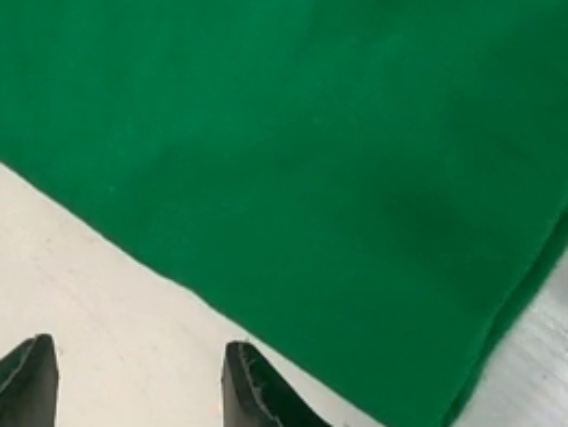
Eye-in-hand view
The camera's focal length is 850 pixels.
1. Please tell me the depth of the spot at pixel (558, 304) as seen from the camera. [centimetres]
22.2
2. Please determine how far apart the spot at pixel (237, 291) and the spot at pixel (20, 354) are. [centimetres]
12.6
3. Tell me how far into the scene the spot at pixel (460, 282) sits, measured from the camera. [centimetres]
22.0
4. Need the farther of the spot at pixel (386, 250) and the spot at pixel (20, 354) from the camera.
spot at pixel (386, 250)
5. Quick one: depth of the spot at pixel (237, 291) (centimetres)?
25.5
